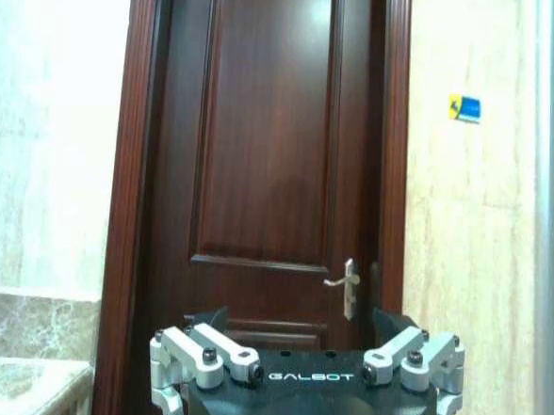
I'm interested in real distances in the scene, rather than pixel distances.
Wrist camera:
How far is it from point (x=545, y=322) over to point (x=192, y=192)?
Close to 1144 mm.
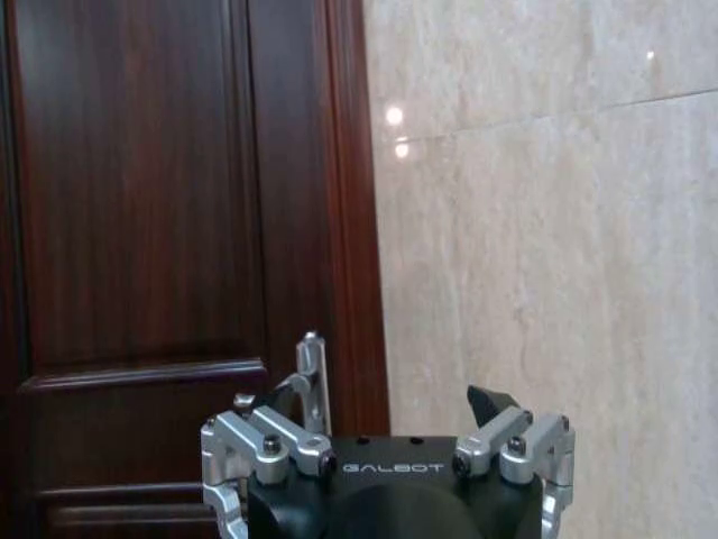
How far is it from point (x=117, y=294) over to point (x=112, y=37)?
Close to 307 mm.
